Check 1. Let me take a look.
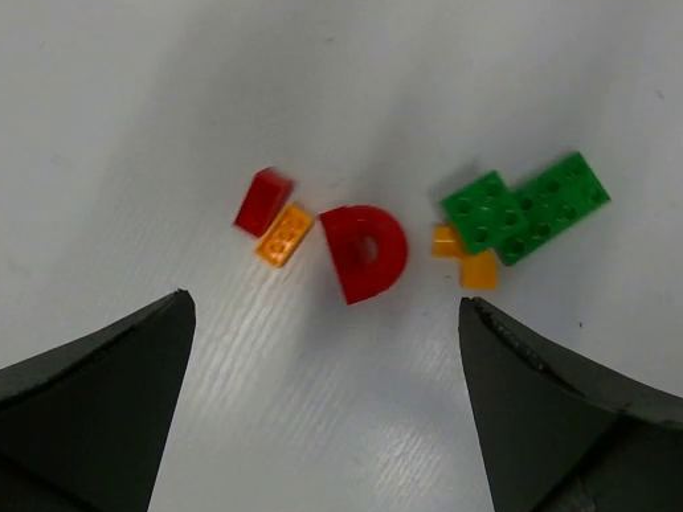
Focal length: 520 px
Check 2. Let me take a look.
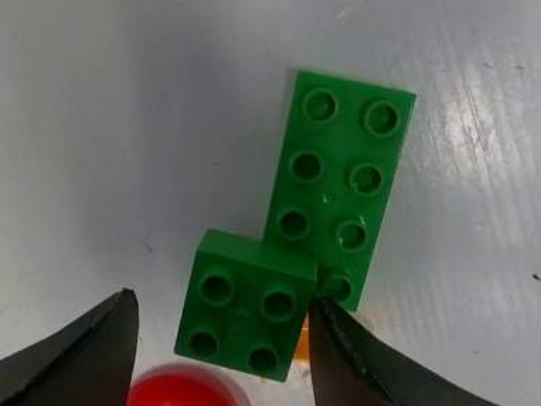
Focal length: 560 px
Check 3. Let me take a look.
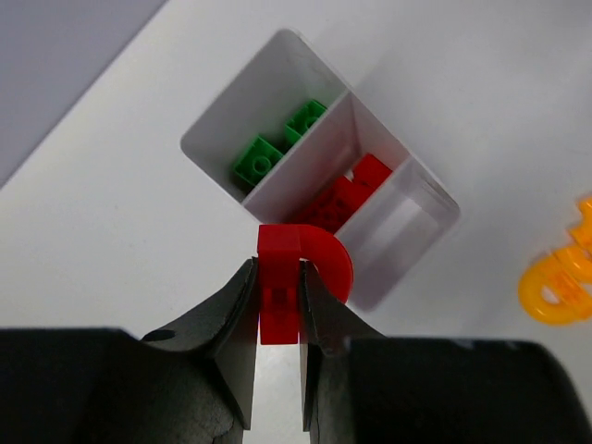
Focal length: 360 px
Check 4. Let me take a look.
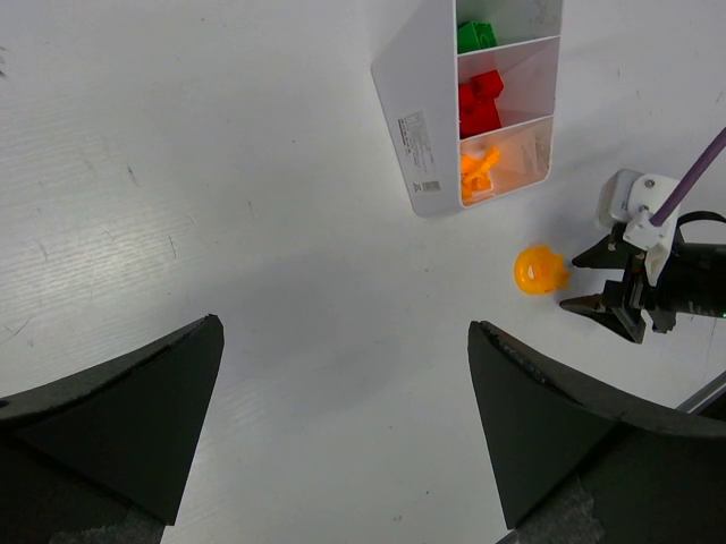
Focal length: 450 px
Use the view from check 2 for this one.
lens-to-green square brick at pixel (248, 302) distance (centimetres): 14.7
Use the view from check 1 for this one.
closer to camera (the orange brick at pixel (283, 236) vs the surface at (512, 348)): surface at (512, 348)
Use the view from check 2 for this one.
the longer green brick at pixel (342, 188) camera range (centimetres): 15.5
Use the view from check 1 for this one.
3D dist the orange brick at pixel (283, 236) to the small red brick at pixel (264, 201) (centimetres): 2.1
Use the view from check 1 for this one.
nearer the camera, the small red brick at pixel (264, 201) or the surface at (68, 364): surface at (68, 364)
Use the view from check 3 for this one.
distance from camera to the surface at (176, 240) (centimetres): 34.7
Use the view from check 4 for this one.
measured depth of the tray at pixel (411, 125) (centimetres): 35.5
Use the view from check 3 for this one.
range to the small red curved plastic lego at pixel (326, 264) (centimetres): 15.2
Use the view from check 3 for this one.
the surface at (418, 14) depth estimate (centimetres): 32.4
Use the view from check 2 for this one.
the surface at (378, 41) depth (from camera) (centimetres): 15.1
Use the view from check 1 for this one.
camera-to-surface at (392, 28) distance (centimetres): 27.6
